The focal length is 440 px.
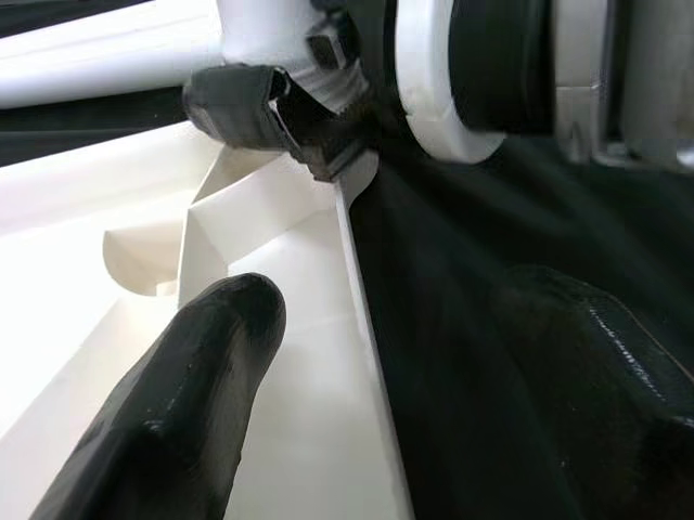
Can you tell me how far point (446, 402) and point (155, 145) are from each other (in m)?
0.161

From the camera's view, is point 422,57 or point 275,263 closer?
point 422,57

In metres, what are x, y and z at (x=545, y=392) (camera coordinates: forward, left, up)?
(0.076, -0.035, -0.024)

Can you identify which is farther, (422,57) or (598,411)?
(422,57)

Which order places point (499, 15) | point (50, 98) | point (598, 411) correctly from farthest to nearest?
1. point (50, 98)
2. point (499, 15)
3. point (598, 411)

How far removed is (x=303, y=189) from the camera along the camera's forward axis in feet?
0.583

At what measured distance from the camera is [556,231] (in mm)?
163

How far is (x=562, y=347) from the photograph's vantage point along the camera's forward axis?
2.83 inches

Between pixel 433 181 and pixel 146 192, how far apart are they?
133 millimetres

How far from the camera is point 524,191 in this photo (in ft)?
0.577

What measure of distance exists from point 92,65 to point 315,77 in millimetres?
202

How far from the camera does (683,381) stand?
0.188 feet

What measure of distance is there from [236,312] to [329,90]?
0.090 meters

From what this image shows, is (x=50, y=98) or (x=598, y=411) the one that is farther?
(x=50, y=98)

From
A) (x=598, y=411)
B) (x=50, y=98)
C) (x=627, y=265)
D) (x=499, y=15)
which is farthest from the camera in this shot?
(x=50, y=98)

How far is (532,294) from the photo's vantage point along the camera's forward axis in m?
0.082

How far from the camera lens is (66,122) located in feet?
0.879

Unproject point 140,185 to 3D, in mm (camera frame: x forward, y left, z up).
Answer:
(206, 97, 33)

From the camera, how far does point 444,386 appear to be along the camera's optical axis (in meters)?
0.133

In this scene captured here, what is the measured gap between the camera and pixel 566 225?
16.3 cm

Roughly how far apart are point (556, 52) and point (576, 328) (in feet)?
0.175

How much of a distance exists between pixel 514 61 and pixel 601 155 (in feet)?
0.089

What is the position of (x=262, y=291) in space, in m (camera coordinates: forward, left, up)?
(0.092, 0.018, -0.007)
